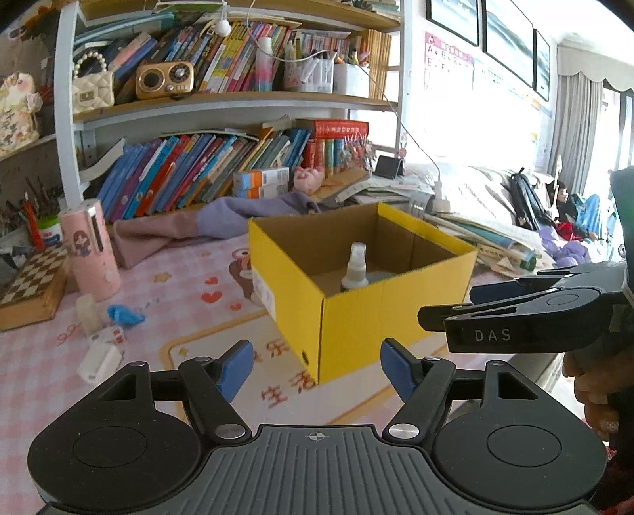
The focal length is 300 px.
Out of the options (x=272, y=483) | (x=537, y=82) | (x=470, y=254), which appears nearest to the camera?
(x=272, y=483)

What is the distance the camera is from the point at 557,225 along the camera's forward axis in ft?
5.36

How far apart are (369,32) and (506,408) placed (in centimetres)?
102.9

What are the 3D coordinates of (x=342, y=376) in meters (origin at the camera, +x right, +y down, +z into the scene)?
(0.028, 0.117, 0.321)

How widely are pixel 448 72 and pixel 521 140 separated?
1.27 meters

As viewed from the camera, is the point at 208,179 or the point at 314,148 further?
the point at 314,148

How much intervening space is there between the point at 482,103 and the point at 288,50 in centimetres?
150.0

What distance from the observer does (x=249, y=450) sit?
53 mm

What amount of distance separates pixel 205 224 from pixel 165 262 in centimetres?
12.2

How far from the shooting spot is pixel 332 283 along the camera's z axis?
0.49 metres

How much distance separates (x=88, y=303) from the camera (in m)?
0.32

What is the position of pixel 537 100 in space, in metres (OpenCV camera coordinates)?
(2.072, -1.641, 1.848)

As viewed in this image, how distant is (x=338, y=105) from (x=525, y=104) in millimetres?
2136

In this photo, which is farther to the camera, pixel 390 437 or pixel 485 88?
pixel 485 88

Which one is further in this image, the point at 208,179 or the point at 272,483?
the point at 208,179

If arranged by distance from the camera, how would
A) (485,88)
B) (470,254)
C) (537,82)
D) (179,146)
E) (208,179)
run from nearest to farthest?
1. (470,254)
2. (179,146)
3. (208,179)
4. (485,88)
5. (537,82)

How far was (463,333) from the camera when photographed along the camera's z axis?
14.9 centimetres

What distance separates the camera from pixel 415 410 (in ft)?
0.22

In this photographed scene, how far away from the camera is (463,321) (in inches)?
5.86

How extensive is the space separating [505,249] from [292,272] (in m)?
0.48

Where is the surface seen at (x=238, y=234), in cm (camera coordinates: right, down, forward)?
(-18.2, -8.8, 65.1)

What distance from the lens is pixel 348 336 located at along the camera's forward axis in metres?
0.29

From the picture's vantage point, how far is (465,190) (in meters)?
1.28
